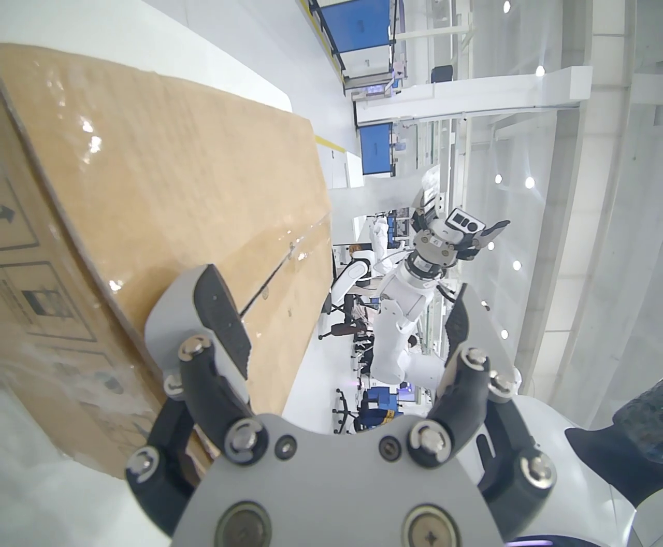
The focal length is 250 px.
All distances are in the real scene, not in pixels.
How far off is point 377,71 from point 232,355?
5.807 m

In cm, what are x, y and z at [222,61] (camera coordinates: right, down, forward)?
(-18.7, -33.9, 37.8)

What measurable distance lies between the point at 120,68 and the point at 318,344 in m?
3.295

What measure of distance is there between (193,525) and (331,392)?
4044 millimetres

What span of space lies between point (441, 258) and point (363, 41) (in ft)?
15.298

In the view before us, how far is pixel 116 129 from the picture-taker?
8.1 cm

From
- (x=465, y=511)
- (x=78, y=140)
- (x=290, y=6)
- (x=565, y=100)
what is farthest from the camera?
(x=565, y=100)

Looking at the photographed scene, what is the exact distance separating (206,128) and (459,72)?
6428mm

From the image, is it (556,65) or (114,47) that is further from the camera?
(556,65)

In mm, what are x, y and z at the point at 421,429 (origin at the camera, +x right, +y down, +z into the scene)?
(20, 39, 60)

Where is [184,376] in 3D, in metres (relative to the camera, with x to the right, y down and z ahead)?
(-0.047, 0.032, 0.073)

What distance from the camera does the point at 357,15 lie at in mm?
2970

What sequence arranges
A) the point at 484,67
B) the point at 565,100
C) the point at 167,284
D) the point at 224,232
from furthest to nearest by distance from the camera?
1. the point at 484,67
2. the point at 565,100
3. the point at 224,232
4. the point at 167,284

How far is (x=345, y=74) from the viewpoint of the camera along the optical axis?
451.4cm

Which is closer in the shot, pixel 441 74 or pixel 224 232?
pixel 224 232

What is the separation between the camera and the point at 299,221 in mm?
241

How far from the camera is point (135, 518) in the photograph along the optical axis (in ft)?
0.728

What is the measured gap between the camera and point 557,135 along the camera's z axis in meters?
3.898

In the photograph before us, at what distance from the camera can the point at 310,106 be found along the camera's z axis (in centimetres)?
293.4

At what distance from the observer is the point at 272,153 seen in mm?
195

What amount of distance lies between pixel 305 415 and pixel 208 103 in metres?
3.213

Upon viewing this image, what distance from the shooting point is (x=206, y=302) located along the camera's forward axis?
9.2cm

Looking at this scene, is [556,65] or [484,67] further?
[484,67]
